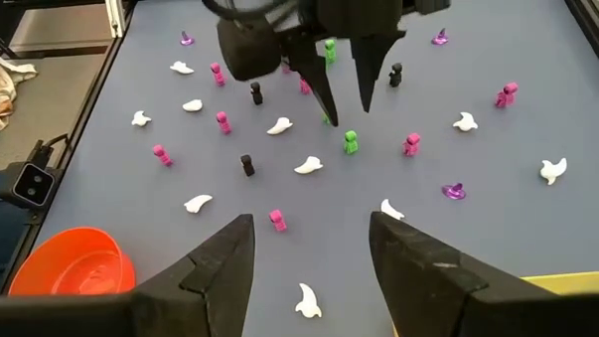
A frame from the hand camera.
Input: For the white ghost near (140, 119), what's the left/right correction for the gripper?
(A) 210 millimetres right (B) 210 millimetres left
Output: B
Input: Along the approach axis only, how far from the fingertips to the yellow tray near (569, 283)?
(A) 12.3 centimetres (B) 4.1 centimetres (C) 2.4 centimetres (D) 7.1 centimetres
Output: A
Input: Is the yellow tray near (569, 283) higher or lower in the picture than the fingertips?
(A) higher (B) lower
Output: B
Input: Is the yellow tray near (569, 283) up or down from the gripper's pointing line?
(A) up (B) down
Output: B
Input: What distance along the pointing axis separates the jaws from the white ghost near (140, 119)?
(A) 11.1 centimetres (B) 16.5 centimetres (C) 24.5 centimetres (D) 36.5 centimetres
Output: D
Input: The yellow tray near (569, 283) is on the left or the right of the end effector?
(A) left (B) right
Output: B
